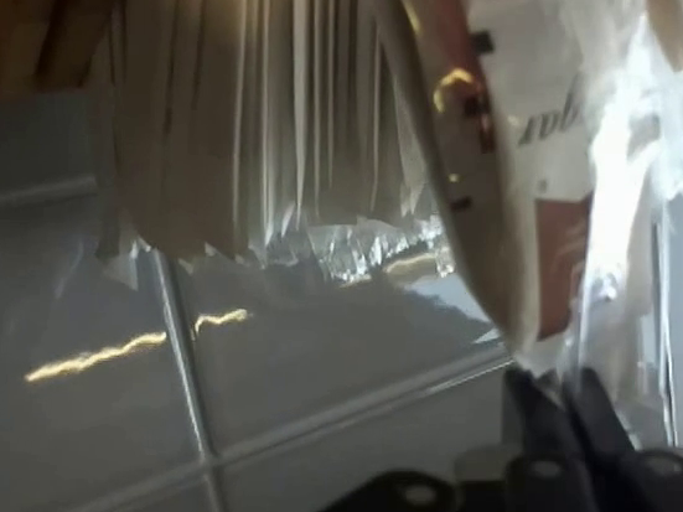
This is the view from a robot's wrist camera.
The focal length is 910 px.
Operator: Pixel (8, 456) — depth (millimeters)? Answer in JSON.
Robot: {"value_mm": 277}
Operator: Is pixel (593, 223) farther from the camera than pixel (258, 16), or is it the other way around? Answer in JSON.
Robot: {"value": "pixel (258, 16)"}
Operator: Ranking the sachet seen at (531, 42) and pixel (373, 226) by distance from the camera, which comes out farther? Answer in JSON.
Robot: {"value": "pixel (373, 226)"}
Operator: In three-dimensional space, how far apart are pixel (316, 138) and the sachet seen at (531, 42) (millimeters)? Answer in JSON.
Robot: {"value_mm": 89}
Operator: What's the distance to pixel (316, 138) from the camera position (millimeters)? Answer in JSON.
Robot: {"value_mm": 211}
